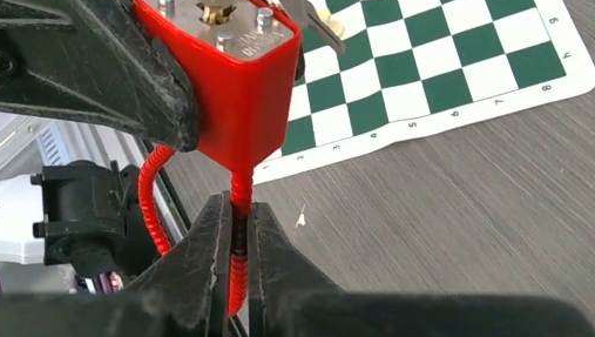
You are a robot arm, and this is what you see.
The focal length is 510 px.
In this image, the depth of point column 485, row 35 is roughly 0.474 m.
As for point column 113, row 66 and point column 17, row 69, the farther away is point column 17, row 69.
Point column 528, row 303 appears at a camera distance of 0.036 m.
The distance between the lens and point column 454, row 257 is 0.421 m.
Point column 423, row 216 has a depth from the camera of 0.441 m.
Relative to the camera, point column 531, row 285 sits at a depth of 0.396 m.
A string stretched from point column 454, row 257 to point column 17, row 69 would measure 0.366 m.
